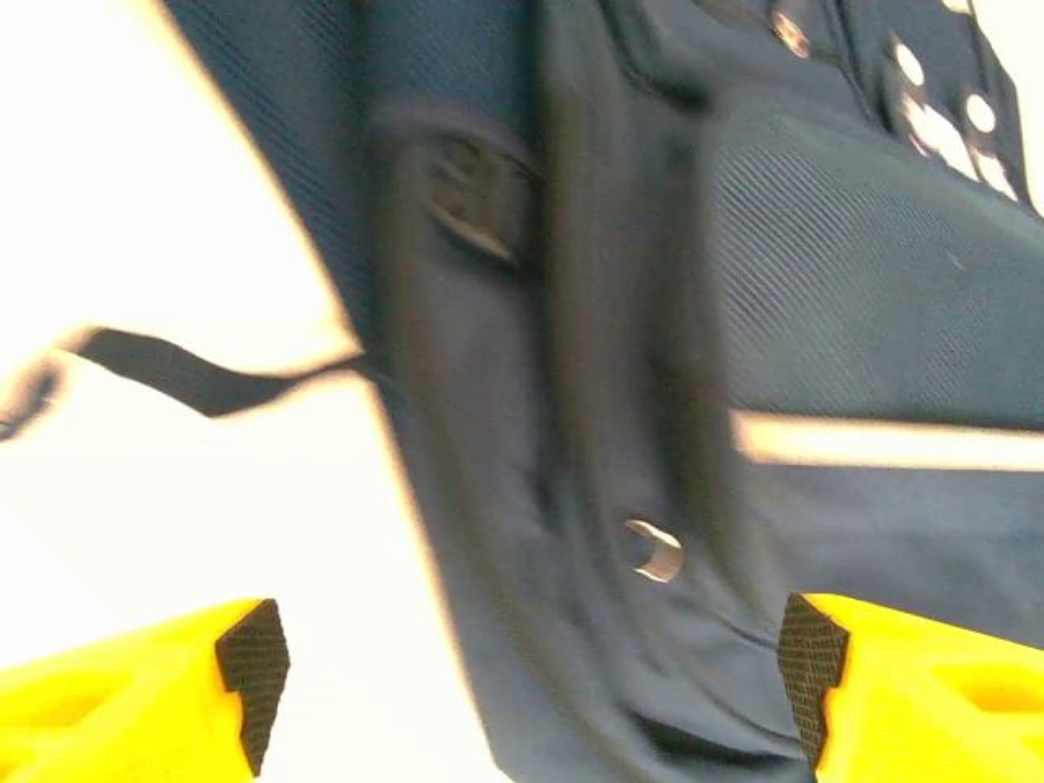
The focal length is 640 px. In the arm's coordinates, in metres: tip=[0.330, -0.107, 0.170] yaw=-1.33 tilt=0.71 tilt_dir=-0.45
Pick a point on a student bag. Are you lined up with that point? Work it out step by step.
Student bag: pixel (849, 292)
Going straight down, the gripper lands at: (328, 522)
Error right in the image ≈ 0.157 m
Error up in the image ≈ 0.078 m
Image right, in the arm's axes = (cos(yaw), sin(yaw)) = (cos(-1.33), sin(-1.33)) = (0.238, -0.971)
Image up, in the arm's axes = (-sin(yaw), cos(yaw)) = (0.971, 0.238)
Move = error right × image right + error up × image up = 0.157 × (0.238, -0.971) + 0.078 × (0.971, 0.238) = (0.113, -0.134) m
New position = tip + move = (0.330, -0.107) + (0.113, -0.134) = (0.443, -0.241) m
Distance to move = √(0.113² + (-0.134)²) = 0.175 m
Lined up (within 0.02 m)? 0.175 ≥ 0.02, so no
